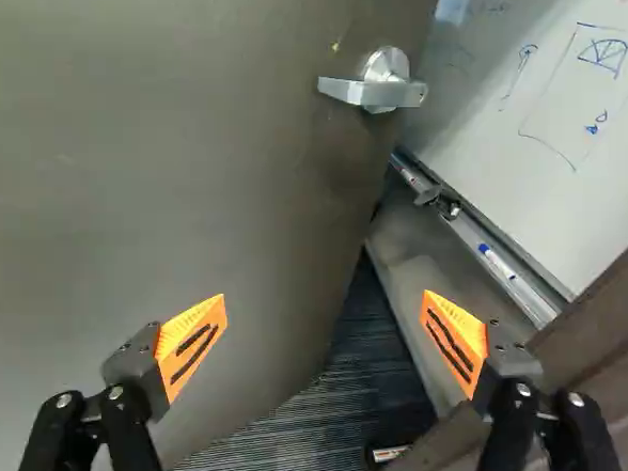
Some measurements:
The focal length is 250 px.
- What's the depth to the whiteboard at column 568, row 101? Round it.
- 19 inches.
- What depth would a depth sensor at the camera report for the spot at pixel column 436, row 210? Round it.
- 32 inches.
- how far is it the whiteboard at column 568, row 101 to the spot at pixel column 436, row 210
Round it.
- 16 inches.
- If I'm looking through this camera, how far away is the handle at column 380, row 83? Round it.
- 12 inches.
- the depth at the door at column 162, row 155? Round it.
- 11 inches.
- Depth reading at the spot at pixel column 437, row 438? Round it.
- 16 inches.
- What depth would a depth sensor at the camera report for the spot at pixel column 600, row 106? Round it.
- 17 inches.
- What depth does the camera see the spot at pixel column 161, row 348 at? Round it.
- 5 inches.
